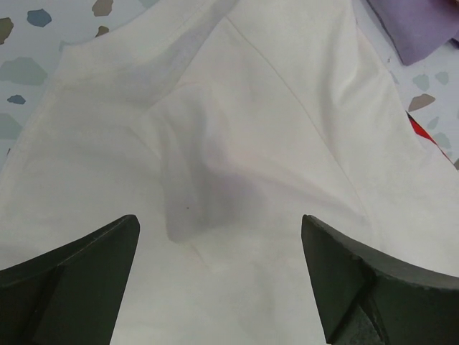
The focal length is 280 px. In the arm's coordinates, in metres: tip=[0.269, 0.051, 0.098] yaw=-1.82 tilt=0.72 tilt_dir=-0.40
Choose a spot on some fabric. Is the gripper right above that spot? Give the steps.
Fabric: pixel (219, 120)
Where the gripper would land: (209, 189)
Gap right in the picture: about 0.007 m
Gap up in the picture: about 0.057 m
Picture right, in the arm's axes = (cos(yaw), sin(yaw)) = (cos(-1.82), sin(-1.82)) = (-0.247, -0.969)
Picture up, in the arm's axes = (-sin(yaw), cos(yaw)) = (0.969, -0.247)
Move = gap right * picture right + gap up * picture up = 0.007 * (-0.247, -0.969) + 0.057 * (0.969, -0.247) = (0.054, -0.021) m
Goal = tip + move = (0.269, 0.051) + (0.054, -0.021) = (0.323, 0.030) m
Distance to move = sqrt(0.054^2 + (-0.021)^2) = 0.058 m
Lined up (within 0.02 m)? 0.058 >= 0.02, so no
